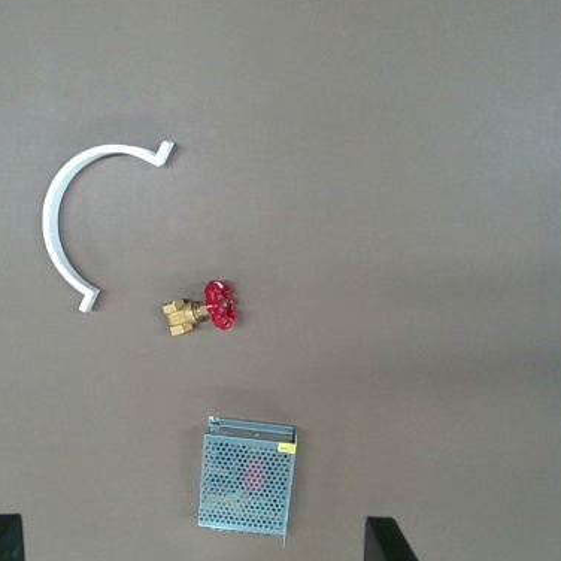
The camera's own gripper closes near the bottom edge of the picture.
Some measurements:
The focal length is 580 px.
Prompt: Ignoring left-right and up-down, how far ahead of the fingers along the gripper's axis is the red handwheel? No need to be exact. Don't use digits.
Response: Forty-three centimetres.

